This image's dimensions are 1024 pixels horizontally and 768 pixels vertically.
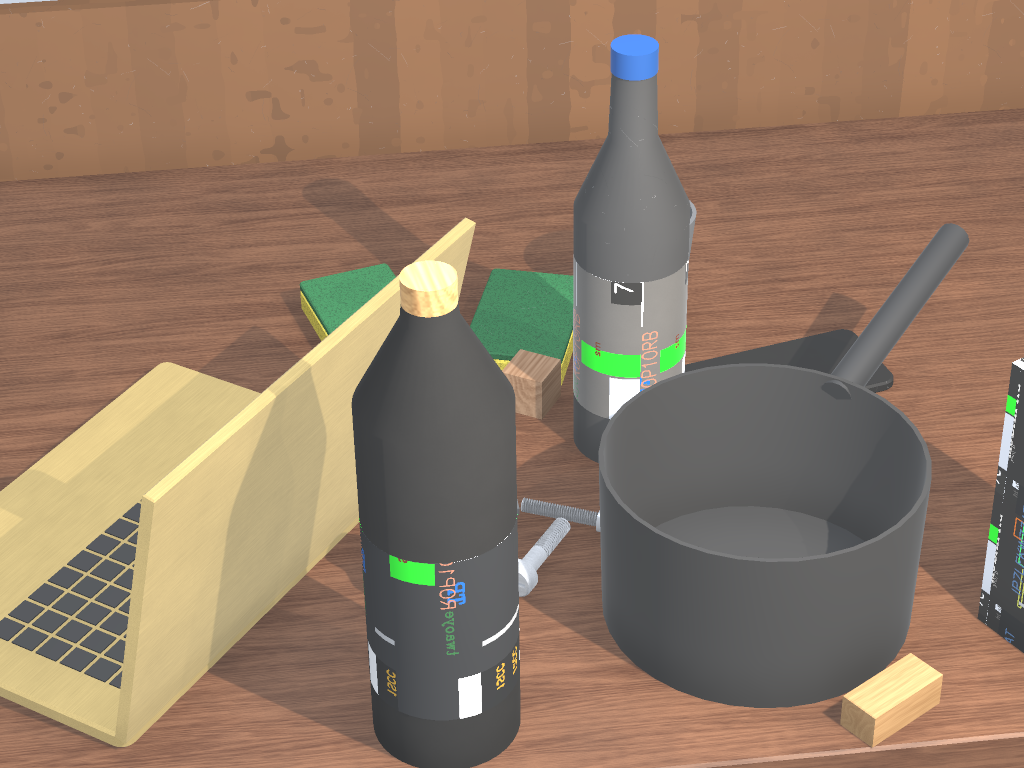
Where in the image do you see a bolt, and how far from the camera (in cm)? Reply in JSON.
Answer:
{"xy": [561, 512], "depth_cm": 149.1}

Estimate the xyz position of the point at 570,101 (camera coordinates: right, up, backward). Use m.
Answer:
(0.049, 0.238, -1.907)

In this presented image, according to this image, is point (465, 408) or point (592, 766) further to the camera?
point (592, 766)

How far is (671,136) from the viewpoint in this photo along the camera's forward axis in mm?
1932

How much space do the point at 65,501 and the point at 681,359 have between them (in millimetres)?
423

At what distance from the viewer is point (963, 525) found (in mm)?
1490

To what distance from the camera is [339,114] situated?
1.888m

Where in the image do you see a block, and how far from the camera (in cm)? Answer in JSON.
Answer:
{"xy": [534, 382], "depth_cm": 158.0}

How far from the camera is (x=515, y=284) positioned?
5.558 feet

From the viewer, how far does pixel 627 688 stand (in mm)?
1366

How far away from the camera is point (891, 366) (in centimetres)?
164.3

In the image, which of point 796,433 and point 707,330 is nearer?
point 796,433

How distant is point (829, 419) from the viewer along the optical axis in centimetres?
144.8

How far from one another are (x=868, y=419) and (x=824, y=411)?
0.108 feet

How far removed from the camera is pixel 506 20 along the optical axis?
1.857m

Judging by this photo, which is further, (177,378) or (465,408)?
(177,378)

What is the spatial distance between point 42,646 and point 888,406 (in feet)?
1.780

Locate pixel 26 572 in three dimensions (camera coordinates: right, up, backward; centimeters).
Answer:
(-31.0, -12.1, -144.5)

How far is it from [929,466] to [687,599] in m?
0.170
